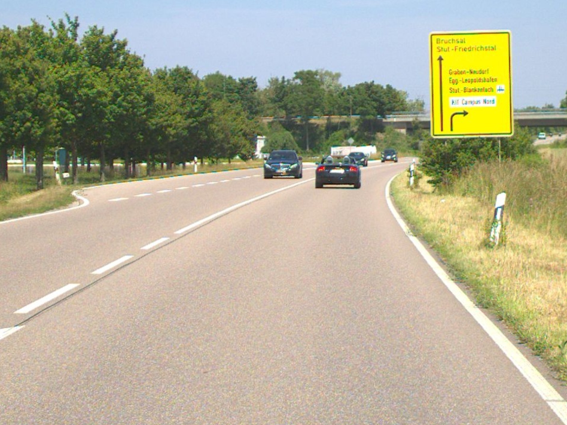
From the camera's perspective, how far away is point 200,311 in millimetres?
18972

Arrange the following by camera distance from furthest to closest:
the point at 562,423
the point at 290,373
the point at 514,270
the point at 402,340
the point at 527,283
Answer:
the point at 514,270, the point at 527,283, the point at 402,340, the point at 290,373, the point at 562,423

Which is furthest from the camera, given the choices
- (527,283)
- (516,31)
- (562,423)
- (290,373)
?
(516,31)

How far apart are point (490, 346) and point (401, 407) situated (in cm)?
386

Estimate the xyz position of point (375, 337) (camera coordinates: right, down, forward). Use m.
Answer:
(0.74, 1.00, 16.58)

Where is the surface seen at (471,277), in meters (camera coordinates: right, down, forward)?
(2.19, 0.75, 23.84)

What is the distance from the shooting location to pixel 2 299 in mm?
20194

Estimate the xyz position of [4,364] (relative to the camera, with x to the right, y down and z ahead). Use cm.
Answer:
(-196, 106, 1440)

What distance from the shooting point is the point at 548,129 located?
69939 mm

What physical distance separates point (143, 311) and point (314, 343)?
312 cm

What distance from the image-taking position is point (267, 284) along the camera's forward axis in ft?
74.8

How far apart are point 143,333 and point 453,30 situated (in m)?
52.8

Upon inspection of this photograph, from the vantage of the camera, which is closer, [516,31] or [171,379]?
[171,379]

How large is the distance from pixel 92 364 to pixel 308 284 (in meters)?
8.53

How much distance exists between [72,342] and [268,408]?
4.25 metres

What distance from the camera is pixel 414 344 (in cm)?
1600

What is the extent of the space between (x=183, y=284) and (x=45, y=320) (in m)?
4.79

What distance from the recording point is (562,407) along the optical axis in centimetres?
1214

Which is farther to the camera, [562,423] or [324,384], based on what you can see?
[324,384]

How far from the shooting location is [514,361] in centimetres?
1480

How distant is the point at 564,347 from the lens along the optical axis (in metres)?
15.2

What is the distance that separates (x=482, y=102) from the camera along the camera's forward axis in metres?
68.6

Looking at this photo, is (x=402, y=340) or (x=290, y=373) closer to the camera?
(x=290, y=373)
